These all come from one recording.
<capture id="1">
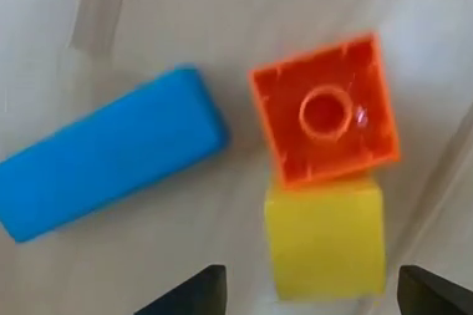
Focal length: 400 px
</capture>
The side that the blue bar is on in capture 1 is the left.
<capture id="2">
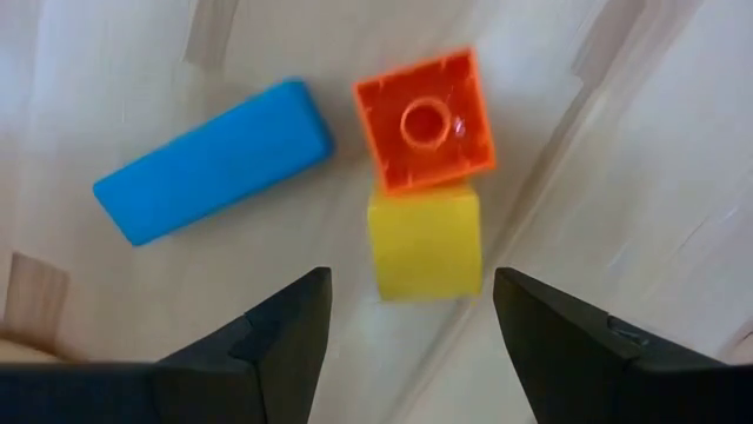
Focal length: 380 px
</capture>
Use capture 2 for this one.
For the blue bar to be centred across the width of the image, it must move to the right.
